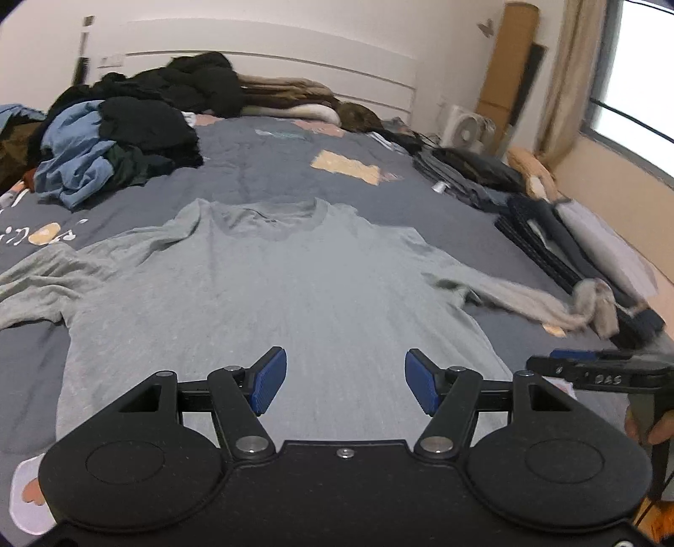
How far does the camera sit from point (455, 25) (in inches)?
55.66

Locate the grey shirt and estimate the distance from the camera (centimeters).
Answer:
[269, 303], 31.9 centimeters

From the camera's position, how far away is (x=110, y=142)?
414mm

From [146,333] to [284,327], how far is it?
0.133m

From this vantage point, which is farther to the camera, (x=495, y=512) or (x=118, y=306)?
(x=118, y=306)

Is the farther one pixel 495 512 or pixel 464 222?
pixel 464 222

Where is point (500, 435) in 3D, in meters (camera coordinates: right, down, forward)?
(0.036, 0.037, 0.060)

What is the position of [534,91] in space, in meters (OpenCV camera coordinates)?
(1.134, -1.106, 1.374)

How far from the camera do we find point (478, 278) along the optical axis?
45.7cm

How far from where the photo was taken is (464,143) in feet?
5.507

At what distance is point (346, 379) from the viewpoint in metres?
0.263

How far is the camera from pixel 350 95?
1.540 m

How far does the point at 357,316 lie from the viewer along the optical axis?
335 millimetres

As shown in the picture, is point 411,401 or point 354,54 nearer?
point 411,401

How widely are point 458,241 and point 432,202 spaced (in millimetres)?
195

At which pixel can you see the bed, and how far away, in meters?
(421, 219), 0.627 meters

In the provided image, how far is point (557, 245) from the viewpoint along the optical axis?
0.539 meters

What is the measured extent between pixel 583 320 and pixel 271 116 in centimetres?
132.2

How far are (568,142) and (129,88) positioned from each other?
183.0cm
